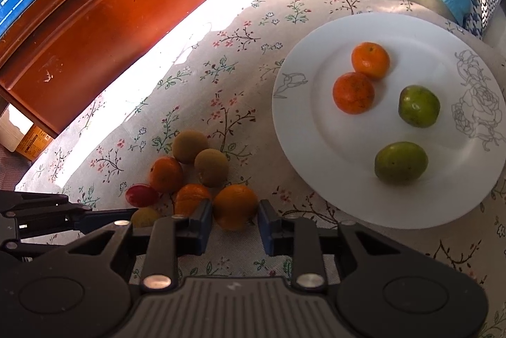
Camera-to-red-brown wooden cabinet range, in centimeters? -> 30.1 cm
Between the orange and the white plate, which is at greater depth? -> the white plate
What's the straight distance from the white plate near (x=310, y=153) over to the orange near (x=234, y=206), in centimeters? -> 6.7 cm
Please work out how wide the orange is. (in centimeters) -> 2.7 cm
